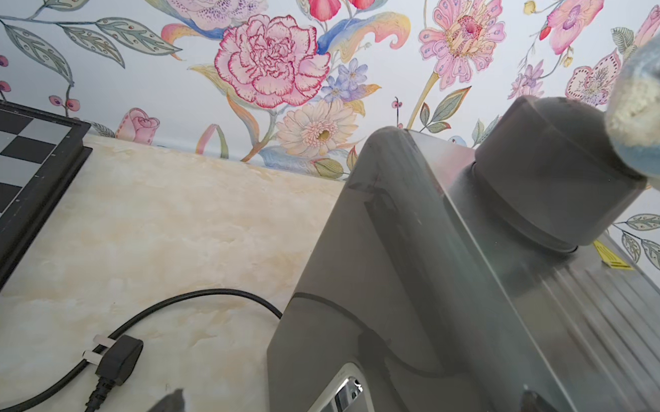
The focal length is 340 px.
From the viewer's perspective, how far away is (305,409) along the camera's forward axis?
226 mm

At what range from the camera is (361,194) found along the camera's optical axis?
18.7cm

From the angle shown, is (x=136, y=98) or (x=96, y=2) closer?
(x=96, y=2)

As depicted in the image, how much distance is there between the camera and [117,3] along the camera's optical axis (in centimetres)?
42.3

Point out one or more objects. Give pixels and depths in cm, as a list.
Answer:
- round grey knob (548, 174): 14.1 cm

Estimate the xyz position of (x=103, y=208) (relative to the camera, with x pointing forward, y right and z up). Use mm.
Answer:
(411, -259, -4)

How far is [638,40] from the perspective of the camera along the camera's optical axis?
0.62m

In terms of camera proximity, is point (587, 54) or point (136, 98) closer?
point (136, 98)

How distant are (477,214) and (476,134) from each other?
591 mm

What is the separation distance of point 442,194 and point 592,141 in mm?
64

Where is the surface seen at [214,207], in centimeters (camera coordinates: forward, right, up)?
(47.5, -15.5, -0.4)

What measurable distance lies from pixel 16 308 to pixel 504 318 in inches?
15.20

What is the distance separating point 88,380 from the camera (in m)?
0.29

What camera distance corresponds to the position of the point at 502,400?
9.2 cm

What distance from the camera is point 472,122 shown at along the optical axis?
0.65 meters

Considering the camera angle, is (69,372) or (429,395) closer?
(429,395)

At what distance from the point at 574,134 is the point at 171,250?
397 mm

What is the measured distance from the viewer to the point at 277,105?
21.55 inches
